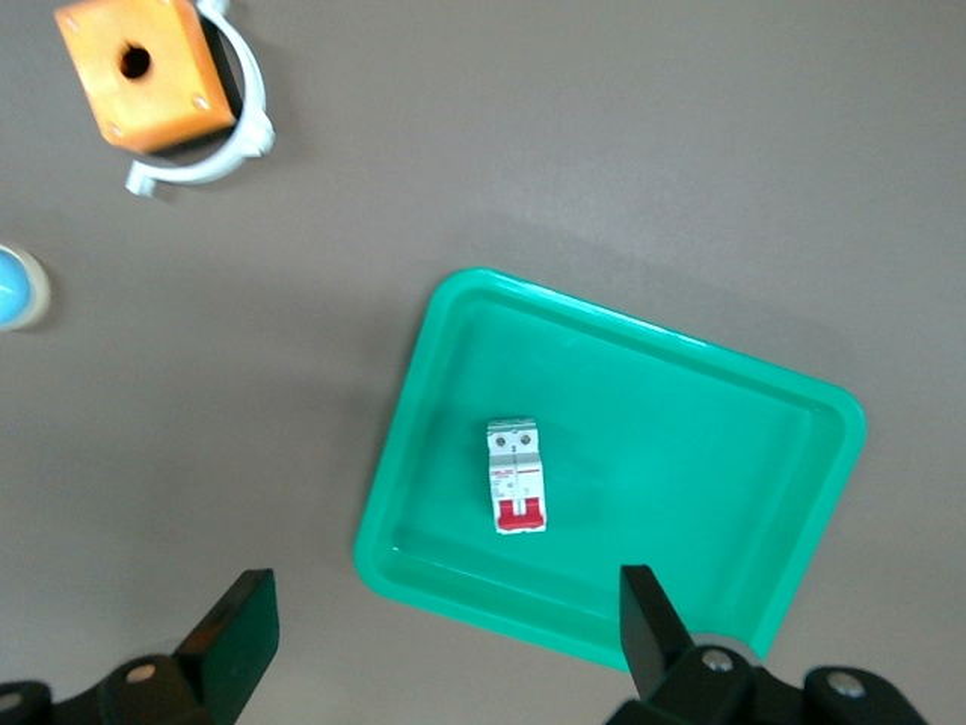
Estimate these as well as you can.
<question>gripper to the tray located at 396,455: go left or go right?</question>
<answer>left</answer>
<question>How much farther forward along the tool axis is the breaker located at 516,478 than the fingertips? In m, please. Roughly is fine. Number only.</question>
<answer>0.22</answer>
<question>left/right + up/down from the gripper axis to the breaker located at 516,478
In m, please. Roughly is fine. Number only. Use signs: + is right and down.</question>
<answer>[0.03, 0.04]</answer>
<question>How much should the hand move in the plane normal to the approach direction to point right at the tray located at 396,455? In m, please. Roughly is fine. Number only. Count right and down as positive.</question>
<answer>[-0.05, 0.04]</answer>
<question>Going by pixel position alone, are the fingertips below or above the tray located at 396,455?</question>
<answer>below</answer>
